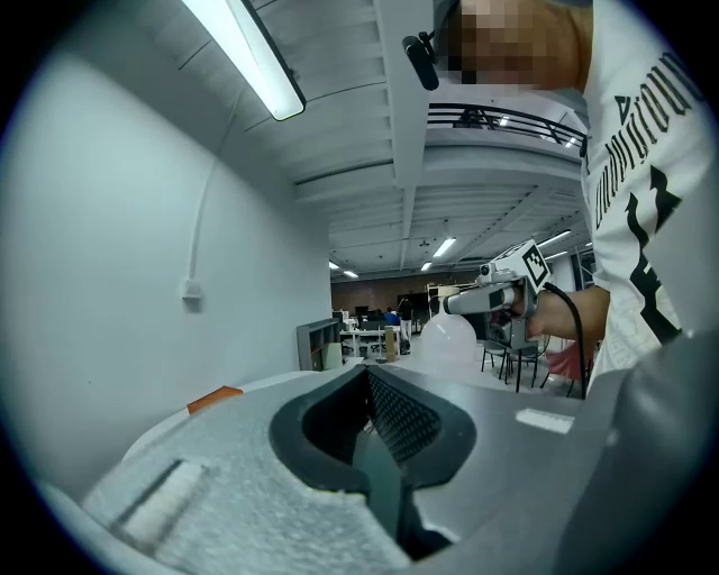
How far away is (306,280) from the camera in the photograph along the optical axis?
1926mm

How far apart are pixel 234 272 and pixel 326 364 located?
63.38 inches

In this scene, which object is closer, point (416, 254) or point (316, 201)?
point (316, 201)

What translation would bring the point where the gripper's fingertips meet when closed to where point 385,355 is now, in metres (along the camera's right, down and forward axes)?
(0.605, 1.730, 4.030)

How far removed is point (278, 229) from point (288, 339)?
3.395 feet

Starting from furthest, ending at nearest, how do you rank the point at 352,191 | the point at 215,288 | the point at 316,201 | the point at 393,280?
the point at 393,280, the point at 316,201, the point at 352,191, the point at 215,288

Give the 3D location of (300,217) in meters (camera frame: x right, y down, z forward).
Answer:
(-0.727, -0.816, 1.861)

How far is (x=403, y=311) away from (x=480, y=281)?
4760 mm

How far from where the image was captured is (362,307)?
16.399ft

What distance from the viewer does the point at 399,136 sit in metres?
0.990

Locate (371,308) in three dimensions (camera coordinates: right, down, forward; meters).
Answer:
(0.276, 0.659, 4.971)

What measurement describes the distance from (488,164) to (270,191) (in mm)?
2078

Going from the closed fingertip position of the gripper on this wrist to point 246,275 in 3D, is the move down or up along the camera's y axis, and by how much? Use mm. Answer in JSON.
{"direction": "up", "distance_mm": 127}

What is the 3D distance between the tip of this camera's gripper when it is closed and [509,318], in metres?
0.237

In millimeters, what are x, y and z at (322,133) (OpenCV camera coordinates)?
(-325, -1281, 1111)

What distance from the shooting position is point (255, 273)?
1.153 metres

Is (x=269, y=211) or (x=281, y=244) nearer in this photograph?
(x=269, y=211)

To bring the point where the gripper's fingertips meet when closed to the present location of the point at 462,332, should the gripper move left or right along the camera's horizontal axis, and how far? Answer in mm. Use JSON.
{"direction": "right", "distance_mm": 122}

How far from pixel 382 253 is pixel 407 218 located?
6.260 feet

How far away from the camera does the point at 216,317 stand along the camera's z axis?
2.637ft

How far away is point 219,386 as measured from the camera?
28.80 inches

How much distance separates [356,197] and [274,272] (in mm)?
1502

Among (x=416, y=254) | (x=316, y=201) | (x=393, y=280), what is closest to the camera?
(x=316, y=201)

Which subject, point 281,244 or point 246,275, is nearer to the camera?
point 246,275

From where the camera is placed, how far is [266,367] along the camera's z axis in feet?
3.779

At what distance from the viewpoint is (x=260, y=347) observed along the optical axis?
1122 mm

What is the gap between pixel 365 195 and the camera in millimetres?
2130
